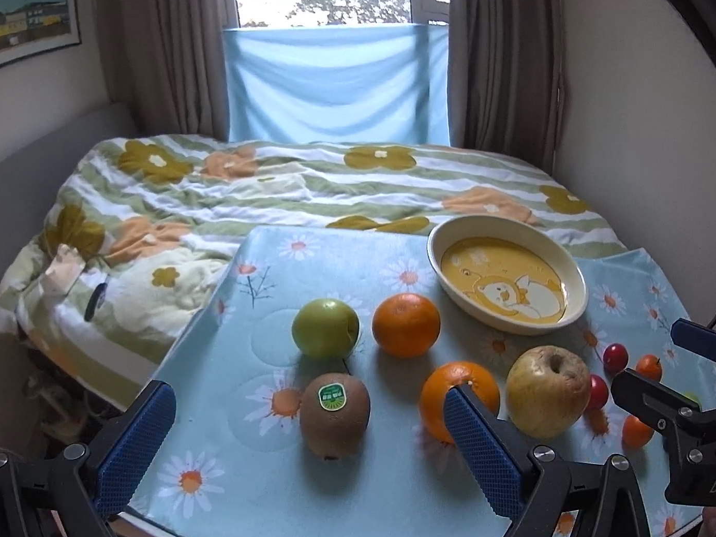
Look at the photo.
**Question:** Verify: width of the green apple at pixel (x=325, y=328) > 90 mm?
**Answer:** no

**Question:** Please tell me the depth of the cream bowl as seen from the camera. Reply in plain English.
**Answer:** 283 mm from the camera.

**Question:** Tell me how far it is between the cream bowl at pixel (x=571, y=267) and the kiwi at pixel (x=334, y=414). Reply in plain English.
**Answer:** Best guess: 324 mm.

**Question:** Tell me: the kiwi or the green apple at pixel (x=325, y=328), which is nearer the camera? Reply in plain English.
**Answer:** Pretty sure it's the kiwi.

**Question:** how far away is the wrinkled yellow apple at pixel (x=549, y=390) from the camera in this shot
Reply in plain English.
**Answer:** Roughly 160 mm from the viewpoint.

